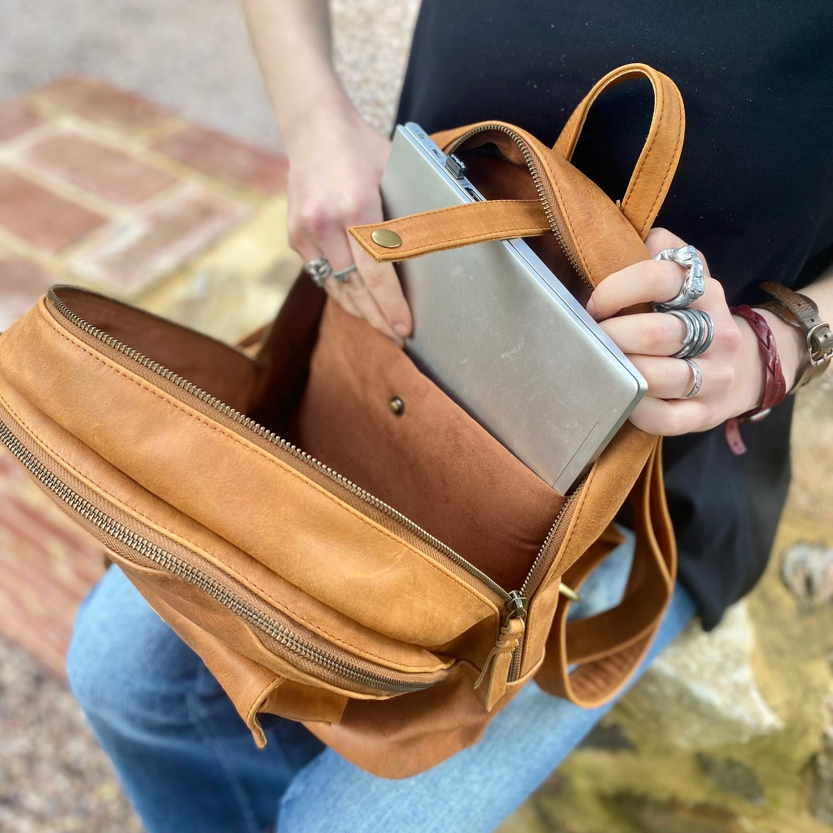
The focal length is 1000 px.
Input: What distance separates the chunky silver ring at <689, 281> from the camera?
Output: 384 mm
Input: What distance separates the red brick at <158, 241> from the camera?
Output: 991 mm
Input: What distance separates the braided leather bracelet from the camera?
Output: 440 mm
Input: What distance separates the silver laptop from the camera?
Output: 413 mm
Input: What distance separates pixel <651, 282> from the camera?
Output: 378 mm
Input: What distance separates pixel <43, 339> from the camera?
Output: 415 mm
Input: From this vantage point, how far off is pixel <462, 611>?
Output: 412 mm
